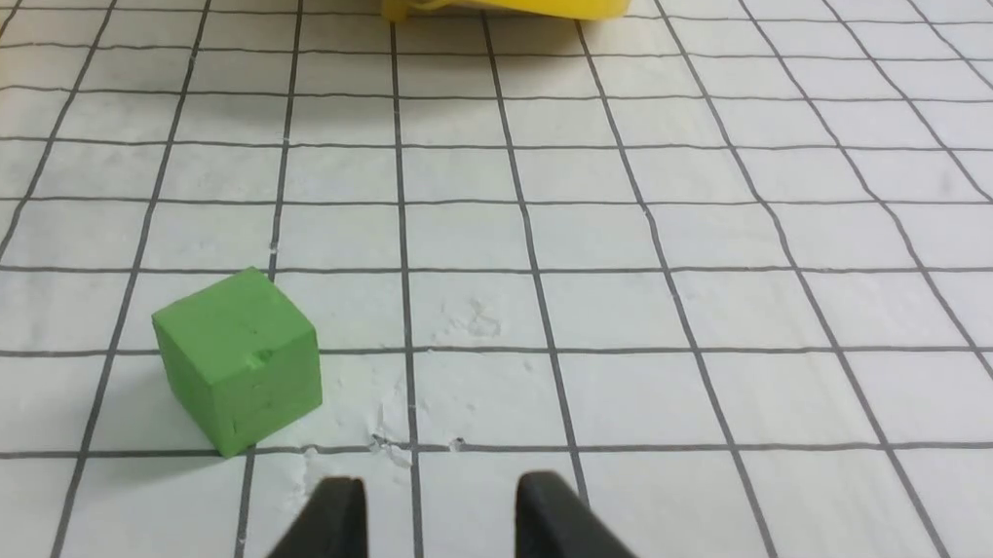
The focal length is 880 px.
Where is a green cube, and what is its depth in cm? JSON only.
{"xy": [240, 351], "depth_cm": 24.5}
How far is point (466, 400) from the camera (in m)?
0.282
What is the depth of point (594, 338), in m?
0.304
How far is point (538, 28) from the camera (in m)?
0.471
